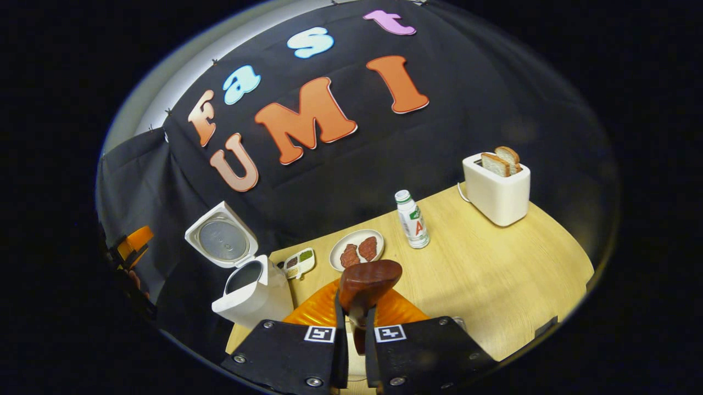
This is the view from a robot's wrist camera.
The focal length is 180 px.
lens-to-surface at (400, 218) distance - 0.443 m.
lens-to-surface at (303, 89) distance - 0.539 m.
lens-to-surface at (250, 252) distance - 0.553 m.
